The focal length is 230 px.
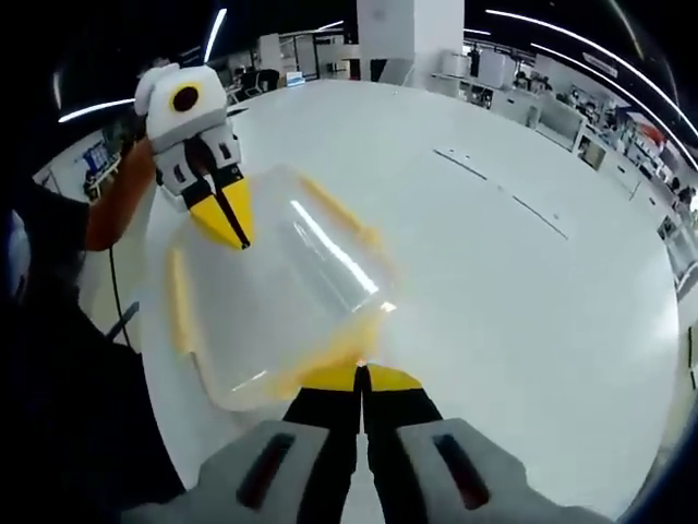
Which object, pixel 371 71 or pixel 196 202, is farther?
pixel 371 71

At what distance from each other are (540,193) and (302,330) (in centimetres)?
44.7

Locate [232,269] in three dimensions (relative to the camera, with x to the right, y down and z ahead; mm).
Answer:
(-152, 4, 241)

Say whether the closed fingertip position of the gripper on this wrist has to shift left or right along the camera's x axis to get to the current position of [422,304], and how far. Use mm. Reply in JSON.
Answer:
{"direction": "right", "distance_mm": 45}

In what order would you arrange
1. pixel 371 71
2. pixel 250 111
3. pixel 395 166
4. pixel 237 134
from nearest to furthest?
1. pixel 395 166
2. pixel 237 134
3. pixel 250 111
4. pixel 371 71

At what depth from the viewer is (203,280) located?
0.23 m

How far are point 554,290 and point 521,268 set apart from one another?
2.11 inches

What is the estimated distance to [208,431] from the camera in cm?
13.1

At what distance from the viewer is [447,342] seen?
18.2 cm

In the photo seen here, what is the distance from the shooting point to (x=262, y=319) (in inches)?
7.96

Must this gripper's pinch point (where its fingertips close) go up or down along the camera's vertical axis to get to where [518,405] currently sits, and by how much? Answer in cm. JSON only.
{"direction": "down", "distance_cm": 6.6}

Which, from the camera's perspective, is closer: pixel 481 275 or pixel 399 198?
pixel 481 275

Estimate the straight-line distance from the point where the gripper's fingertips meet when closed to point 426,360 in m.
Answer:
0.07

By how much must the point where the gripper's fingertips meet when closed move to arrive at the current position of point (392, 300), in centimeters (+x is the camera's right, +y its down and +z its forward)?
(1.6, -2.3, 8.3)

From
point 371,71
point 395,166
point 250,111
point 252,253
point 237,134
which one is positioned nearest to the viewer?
point 252,253

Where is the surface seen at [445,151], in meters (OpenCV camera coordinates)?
(0.167, -0.230, 0.400)

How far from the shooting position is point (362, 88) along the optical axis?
897 mm

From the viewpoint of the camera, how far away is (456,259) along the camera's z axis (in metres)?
0.24

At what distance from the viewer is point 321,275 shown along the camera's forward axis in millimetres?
231

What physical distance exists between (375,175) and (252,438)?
1.165 feet

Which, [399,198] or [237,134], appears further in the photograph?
[237,134]

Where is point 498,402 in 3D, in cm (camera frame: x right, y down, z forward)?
(11.5, 11.4, 14.3)

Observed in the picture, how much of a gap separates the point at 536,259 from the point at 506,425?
0.655 ft

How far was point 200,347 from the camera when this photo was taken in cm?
18.2

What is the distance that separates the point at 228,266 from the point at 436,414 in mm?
264

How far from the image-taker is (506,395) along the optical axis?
0.14 meters

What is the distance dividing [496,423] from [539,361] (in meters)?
0.07
